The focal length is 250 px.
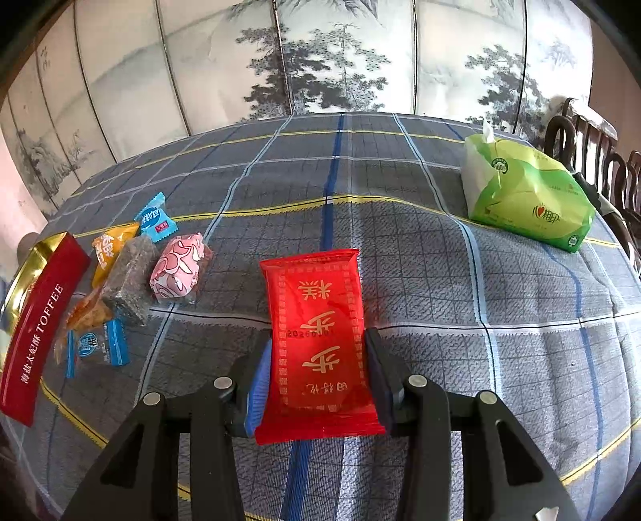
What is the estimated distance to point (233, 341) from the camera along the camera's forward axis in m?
0.134

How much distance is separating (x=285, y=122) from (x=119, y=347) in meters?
0.445

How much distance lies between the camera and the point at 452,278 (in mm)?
141

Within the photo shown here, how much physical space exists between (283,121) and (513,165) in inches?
16.22

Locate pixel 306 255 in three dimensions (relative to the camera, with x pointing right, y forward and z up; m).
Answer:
(-0.008, 0.144, 0.009)

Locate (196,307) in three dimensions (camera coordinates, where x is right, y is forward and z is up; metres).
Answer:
(-0.083, 0.151, -0.024)

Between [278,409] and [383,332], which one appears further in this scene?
[383,332]

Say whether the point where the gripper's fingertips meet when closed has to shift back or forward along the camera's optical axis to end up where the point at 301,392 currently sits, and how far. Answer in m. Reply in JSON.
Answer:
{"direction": "back", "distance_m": 0.027}

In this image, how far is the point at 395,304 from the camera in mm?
137

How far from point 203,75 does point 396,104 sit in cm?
78.2

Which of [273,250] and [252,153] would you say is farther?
[252,153]

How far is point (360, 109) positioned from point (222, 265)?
91.3cm

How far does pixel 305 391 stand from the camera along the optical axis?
10.2cm

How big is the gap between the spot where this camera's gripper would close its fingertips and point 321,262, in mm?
43

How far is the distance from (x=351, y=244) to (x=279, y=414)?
12.0 centimetres

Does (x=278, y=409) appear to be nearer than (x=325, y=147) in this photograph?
Yes

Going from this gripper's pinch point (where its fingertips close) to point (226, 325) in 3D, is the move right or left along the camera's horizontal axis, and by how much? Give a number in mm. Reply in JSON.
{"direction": "left", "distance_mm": 58}

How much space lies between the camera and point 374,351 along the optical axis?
9.9cm

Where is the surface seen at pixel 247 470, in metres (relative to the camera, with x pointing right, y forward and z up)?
(-0.035, 0.086, -0.095)

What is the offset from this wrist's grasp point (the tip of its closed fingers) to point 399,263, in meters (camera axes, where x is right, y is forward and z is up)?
(0.050, 0.026, 0.042)

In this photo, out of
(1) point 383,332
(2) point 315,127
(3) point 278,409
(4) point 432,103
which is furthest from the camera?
(4) point 432,103

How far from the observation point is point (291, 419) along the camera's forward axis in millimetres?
95

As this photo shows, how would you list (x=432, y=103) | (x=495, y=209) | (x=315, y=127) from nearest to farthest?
(x=495, y=209)
(x=315, y=127)
(x=432, y=103)

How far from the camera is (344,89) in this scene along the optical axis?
0.732 m

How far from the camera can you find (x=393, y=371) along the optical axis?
0.083 m

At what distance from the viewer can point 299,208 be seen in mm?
207

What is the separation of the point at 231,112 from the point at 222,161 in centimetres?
73.5
